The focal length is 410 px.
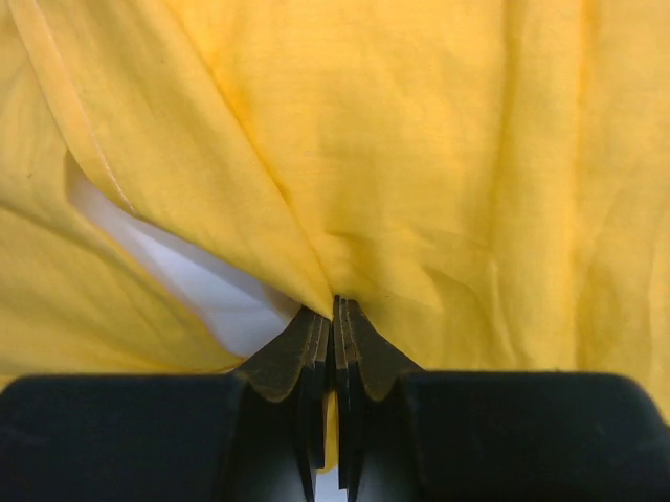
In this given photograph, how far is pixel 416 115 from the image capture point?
13.3cm

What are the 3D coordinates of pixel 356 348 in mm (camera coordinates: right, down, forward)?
(4, 22, 94)

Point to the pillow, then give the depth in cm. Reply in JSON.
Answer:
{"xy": [199, 280], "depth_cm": 14.4}

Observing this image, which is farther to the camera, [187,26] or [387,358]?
[187,26]

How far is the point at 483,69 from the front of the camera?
132mm

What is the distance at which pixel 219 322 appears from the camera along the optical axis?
14.7 centimetres

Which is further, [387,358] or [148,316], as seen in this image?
[148,316]

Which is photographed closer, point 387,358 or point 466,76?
point 387,358

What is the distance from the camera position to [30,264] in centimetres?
13.8

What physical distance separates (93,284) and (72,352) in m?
0.031

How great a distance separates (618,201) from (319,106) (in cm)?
10.7

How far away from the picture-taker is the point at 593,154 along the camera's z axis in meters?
0.139

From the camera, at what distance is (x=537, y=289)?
0.461 feet

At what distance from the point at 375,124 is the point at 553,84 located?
0.058 metres

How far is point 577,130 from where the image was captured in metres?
0.137

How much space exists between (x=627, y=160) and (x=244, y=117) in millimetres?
129

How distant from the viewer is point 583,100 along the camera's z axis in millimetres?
135

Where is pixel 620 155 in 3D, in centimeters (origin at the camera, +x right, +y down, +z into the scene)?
(9.6, -3.3, 13.8)
